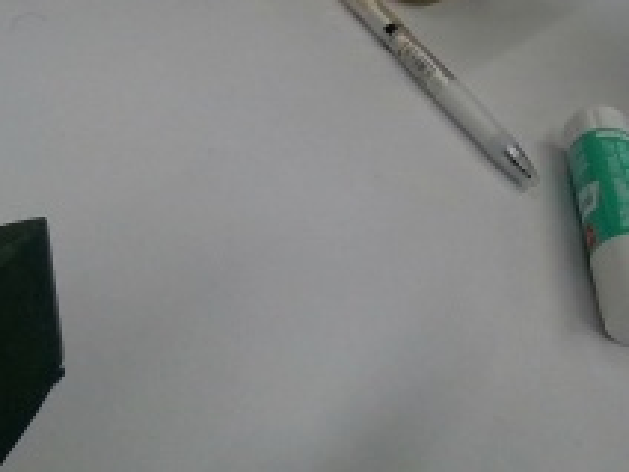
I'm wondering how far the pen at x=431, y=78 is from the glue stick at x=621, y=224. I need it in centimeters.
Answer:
10
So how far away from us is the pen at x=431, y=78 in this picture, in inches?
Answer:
10
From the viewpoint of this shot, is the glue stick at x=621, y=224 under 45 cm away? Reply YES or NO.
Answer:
YES
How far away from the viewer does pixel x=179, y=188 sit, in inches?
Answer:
8
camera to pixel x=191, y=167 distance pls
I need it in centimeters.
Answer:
20
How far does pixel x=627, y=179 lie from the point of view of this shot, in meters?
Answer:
0.22
